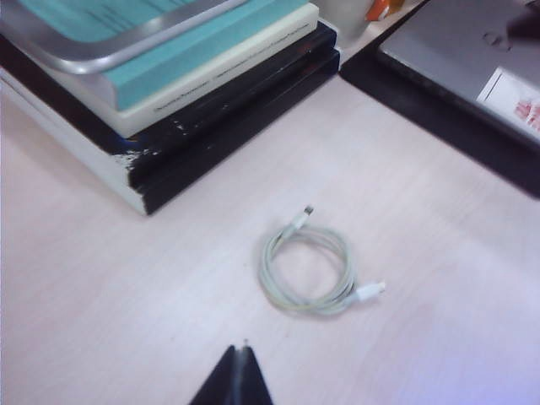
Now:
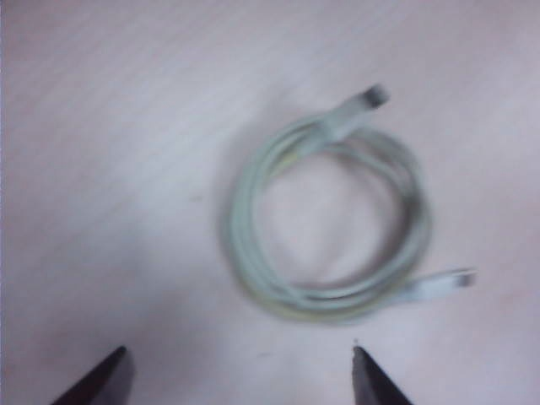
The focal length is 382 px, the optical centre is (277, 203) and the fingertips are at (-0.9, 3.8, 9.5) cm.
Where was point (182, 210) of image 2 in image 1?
[239, 269]
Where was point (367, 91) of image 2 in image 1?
[306, 208]
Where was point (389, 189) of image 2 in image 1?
[334, 253]
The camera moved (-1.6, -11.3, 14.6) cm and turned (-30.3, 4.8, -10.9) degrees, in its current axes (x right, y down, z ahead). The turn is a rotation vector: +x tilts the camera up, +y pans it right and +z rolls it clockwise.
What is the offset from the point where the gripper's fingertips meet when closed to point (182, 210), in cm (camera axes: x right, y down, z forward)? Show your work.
Match in image 1: (239, 269)
Lens distortion: small
With the camera's turn undone = (239, 269) rotated by (30.3, -4.8, 10.9) degrees = (210, 48)
Parallax in y = 48 − 210 = -162 px
Pixels from centre = 48 − 203 = -155 px
Depth = (focal length × move down − pixels from centre × move ahead) ÷ parallax = (382 × (-11.3) − (-155) × 14.6) ÷ (-162) = (-4316.6 − (-2263)) ÷ (-162) = -2053.6 ÷ (-162) = 12.7 cm
Right of the camera = (x − centre x) × depth ÷ focal length = (182 − 277) × 12.7 ÷ 382 = -3.2 cm
Down from the camera = (y − centre y) × depth ÷ focal length = (210 − 203) × 12.7 ÷ 382 = 0.2 cm
Offset = (right, down, depth) − fingertips = (-3.2, 0.2, 12.7) − (-0.9, 3.8, 9.5) = (-2.3, -3.6, 3.2) cm
Would closing now pinch that exact spot? no
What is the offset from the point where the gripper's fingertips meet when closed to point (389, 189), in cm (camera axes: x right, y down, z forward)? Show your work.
Match in image 1: (334, 253)
Lens distortion: small
With the camera's turn undone = (334, 253) rotated by (30.3, -4.8, 10.9) degrees = (313, 52)
Parallax in y = 52 − 189 = -137 px
Pixels from centre = 52 − 203 = -151 px
Depth = (focal length × move down − pixels from centre × move ahead) ÷ parallax = (382 × (-11.3) − (-151) × 14.6) ÷ (-137) = (-4316.6 − (-2204.6)) ÷ (-137) = -2112 ÷ (-137) = 15.4 cm
Right of the camera = (x − centre x) × depth ÷ focal length = (389 − 277) × 15.4 ÷ 382 = 4.5 cm
Down from the camera = (y − centre y) × depth ÷ focal length = (189 − 203) × 15.4 ÷ 382 = -0.6 cm
Offset = (right, down, depth) − fingertips = (4.5, -0.6, 15.4) − (-0.9, 3.8, 9.5) = (5.4, -4.4, 5.9) cm
Would closing now pinch that exact spot? no
